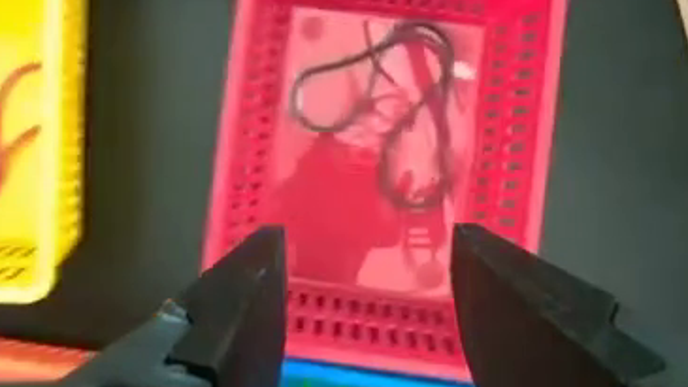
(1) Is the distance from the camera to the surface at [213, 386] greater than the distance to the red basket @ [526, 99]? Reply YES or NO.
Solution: NO.
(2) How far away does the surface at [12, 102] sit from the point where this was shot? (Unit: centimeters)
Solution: 26.2 cm.
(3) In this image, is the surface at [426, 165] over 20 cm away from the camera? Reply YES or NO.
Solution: YES.
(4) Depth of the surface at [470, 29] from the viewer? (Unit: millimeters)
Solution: 266 mm.
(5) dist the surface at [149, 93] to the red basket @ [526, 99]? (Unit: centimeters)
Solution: 15.9 cm.
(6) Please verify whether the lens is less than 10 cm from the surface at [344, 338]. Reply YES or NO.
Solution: NO.
